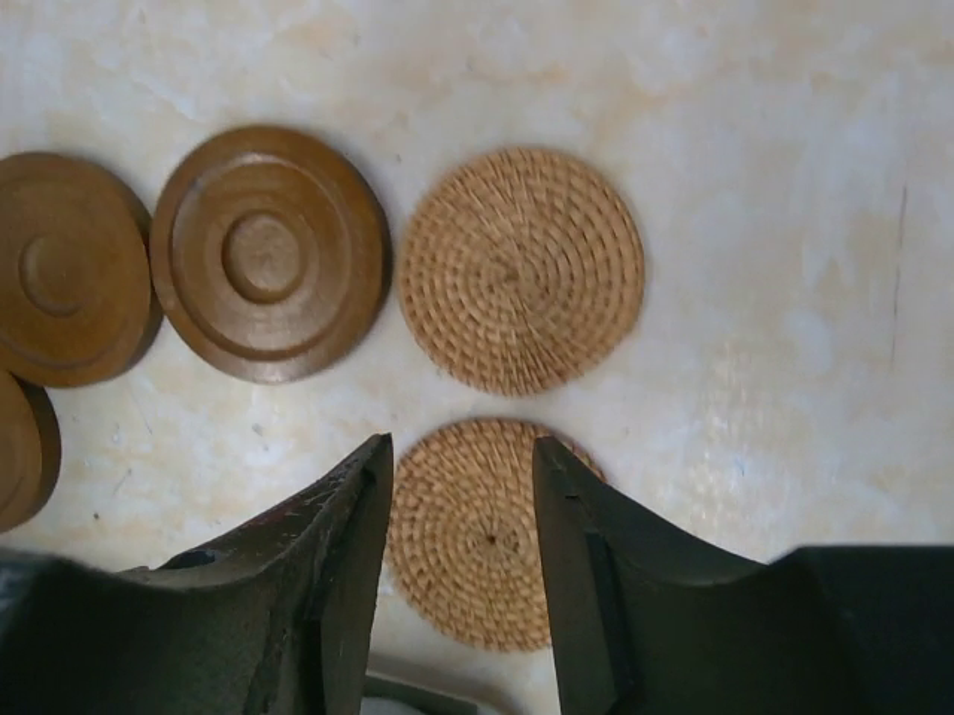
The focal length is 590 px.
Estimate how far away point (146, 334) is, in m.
0.267
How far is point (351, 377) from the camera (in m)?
0.259
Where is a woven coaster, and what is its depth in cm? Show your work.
Location: (522, 264)
Edges: (410, 325), (629, 216)
Apparent span = sqrt((629 - 410)^2 + (325 - 216)^2) = 245 px
Real span: about 9.8 cm
Depth = focal length * real span / apparent span = 590 * 9.8 / 245 = 23.6 cm
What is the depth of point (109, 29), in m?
0.256
